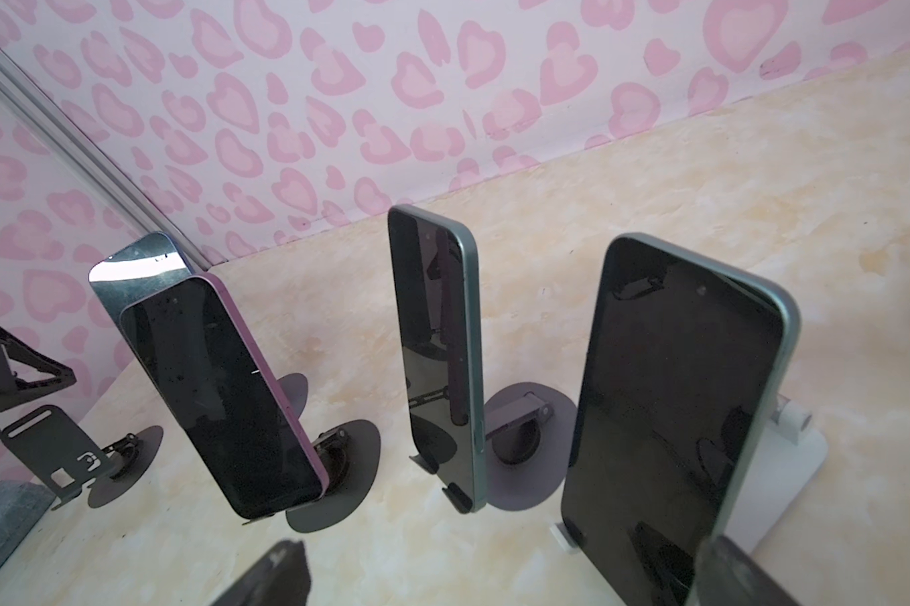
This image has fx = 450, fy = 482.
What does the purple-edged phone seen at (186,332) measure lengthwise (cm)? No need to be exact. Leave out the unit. 15
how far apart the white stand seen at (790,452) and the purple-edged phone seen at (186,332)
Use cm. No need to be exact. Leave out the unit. 33
